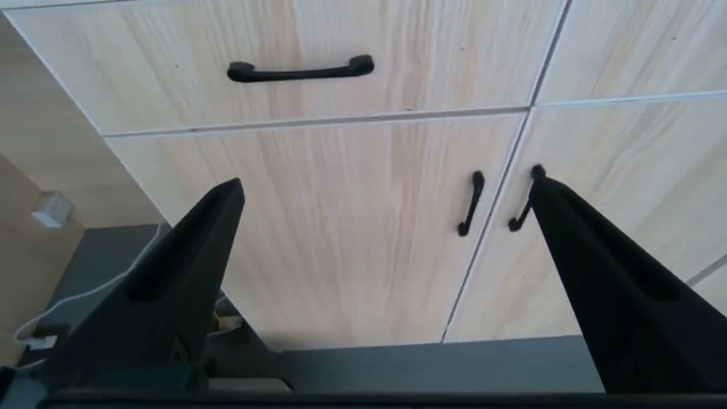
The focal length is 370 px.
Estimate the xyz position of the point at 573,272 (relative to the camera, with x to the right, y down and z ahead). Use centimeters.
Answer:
(5.6, 1.9, 9.8)

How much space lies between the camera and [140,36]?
0.307 m

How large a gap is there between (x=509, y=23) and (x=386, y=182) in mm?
228

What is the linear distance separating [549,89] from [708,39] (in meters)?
0.152

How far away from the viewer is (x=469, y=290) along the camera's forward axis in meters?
0.805

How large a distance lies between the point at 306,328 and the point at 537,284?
558mm

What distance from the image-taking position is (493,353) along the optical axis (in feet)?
3.448

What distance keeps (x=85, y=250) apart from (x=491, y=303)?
1375 mm

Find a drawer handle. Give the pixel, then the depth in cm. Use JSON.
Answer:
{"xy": [300, 75], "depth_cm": 33.3}

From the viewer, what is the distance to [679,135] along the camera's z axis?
476 mm

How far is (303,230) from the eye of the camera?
564 millimetres

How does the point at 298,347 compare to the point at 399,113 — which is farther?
the point at 298,347

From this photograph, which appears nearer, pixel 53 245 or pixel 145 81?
pixel 145 81

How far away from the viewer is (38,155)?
111.6 cm

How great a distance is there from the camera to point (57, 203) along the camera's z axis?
1.232 meters

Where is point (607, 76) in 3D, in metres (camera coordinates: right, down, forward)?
(0.254, -0.127, 0.382)

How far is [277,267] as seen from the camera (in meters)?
0.658

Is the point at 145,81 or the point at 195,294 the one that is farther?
the point at 145,81
